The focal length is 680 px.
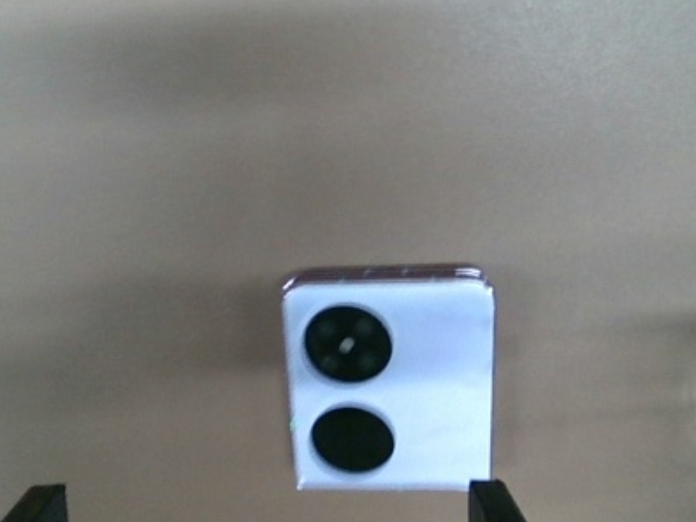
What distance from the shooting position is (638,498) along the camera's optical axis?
279 millimetres

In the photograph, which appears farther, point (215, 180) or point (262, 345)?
point (262, 345)

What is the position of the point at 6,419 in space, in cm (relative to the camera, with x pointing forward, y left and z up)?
(28.5, 14.7, -6.8)

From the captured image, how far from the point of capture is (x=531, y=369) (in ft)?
0.863

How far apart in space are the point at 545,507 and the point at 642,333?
0.083 metres

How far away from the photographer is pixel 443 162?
9.41 inches

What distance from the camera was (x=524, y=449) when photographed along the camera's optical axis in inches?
10.81

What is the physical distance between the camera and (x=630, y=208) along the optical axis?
241mm

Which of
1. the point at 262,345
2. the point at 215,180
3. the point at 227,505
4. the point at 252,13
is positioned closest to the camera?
the point at 252,13

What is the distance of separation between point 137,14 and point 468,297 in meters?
0.151

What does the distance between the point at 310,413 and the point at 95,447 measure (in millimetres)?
99

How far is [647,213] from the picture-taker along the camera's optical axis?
241mm

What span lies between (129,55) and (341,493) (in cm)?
19.2

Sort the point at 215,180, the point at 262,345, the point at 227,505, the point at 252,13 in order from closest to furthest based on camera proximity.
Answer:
the point at 252,13
the point at 215,180
the point at 262,345
the point at 227,505

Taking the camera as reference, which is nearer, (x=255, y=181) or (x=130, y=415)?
(x=255, y=181)

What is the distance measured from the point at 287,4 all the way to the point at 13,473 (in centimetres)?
23.1

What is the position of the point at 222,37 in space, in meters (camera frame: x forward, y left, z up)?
(0.229, 0.043, 0.076)

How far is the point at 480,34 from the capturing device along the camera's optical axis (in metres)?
0.224

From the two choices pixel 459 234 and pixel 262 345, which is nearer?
pixel 459 234

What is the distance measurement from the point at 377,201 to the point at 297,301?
0.046 metres

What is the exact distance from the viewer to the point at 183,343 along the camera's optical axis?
269 millimetres

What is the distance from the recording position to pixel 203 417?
279 millimetres

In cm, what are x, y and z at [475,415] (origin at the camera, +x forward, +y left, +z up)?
(25.9, -4.7, -5.8)
